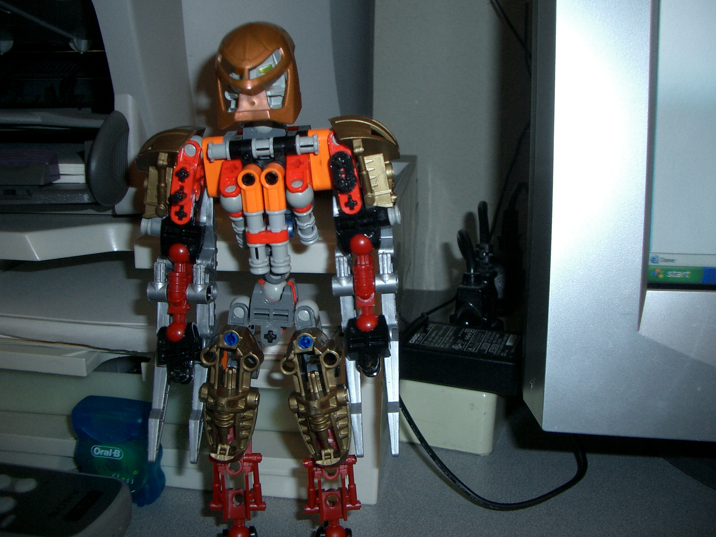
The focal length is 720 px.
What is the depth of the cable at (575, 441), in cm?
45.5
